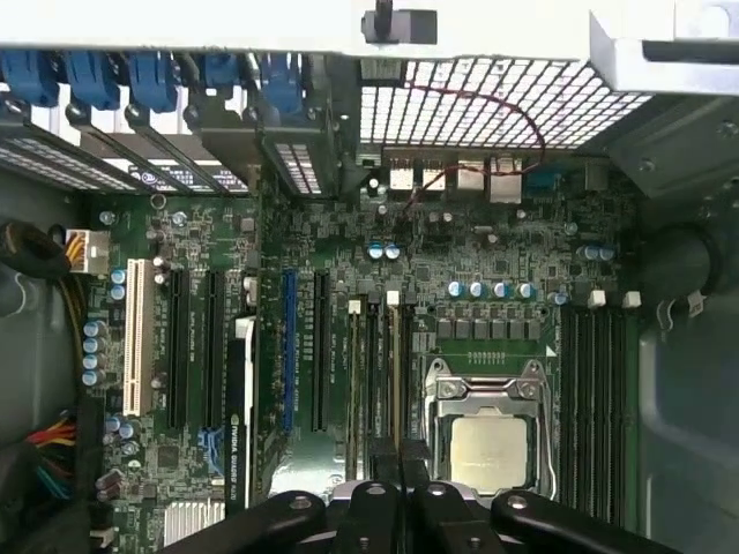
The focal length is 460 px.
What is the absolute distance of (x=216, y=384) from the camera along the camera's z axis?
25.9 cm

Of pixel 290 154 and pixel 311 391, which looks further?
pixel 311 391

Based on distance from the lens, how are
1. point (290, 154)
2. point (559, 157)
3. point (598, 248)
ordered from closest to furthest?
point (290, 154)
point (559, 157)
point (598, 248)

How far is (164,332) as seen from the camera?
26.2 cm

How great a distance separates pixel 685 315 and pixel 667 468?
3.32 inches

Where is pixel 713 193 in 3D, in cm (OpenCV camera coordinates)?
(15.3, -4.0, 20.0)

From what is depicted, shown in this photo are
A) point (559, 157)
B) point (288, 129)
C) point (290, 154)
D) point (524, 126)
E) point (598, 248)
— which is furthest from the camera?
point (598, 248)

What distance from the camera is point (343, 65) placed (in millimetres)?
140

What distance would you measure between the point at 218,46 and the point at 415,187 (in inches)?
6.17

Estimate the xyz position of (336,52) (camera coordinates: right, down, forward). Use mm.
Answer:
(-8, -60, 117)

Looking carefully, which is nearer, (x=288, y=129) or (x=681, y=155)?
(x=288, y=129)

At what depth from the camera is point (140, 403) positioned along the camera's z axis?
0.247m

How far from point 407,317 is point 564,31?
6.66 inches

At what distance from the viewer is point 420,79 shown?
152mm

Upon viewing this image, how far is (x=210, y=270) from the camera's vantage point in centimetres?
25.4

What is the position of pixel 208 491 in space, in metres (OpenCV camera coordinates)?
(-0.091, 0.119, 0.260)

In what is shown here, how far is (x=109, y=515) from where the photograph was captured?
10.03 inches

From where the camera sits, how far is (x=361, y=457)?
0.253 meters

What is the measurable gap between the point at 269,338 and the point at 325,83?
0.114 m

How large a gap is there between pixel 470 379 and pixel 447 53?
0.613ft

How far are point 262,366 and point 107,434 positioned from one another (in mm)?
120

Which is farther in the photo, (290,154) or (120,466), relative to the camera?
(120,466)

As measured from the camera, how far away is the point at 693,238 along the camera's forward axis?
226 millimetres
